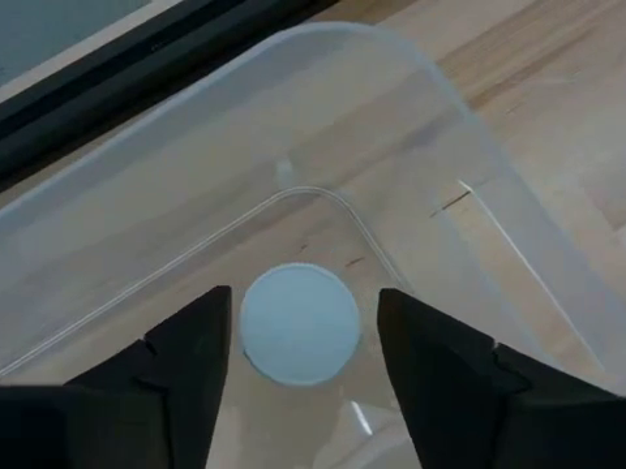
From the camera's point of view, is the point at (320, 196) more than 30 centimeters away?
No
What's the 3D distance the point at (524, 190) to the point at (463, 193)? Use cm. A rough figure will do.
2 centimeters
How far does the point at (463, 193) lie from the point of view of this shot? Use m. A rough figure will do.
0.16 meters
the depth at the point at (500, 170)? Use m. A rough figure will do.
0.16 meters
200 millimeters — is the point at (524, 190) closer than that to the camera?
Yes
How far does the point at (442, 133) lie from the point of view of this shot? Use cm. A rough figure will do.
16 centimeters
